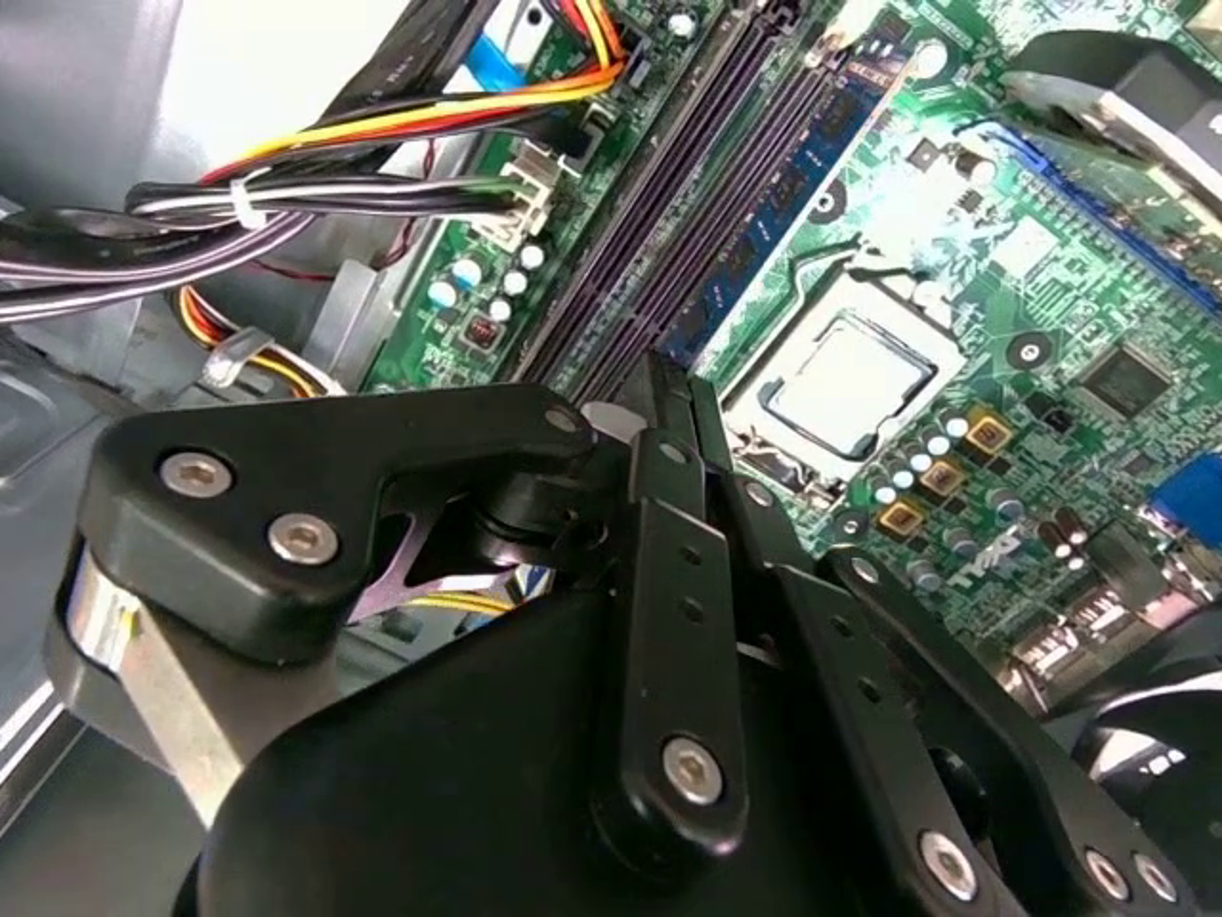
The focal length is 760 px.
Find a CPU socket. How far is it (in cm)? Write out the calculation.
Position in the image: (860, 362)
Opposite edges: (772, 449), (914, 307)
Size in the image = sqrt((914 - 772)**2 + (449 - 307)**2) = 201 px
Real size ~ 5.6 cm
Depth = focal length * real size / size in the image = 760 * 5.6 / 201 = 21.2 cm
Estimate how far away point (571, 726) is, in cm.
7.1
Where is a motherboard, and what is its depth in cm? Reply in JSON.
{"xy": [927, 234], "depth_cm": 19.8}
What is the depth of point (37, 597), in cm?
13.8
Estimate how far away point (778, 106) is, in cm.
18.0
